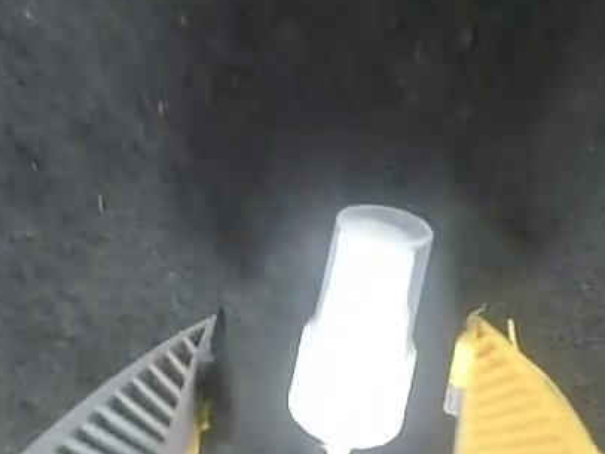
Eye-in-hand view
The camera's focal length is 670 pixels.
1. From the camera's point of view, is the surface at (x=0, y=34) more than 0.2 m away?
No
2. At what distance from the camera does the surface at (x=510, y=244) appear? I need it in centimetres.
13.4 cm
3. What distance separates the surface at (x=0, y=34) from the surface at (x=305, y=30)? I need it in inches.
2.2 in
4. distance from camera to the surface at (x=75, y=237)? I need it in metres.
0.142 m
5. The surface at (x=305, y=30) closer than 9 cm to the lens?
No
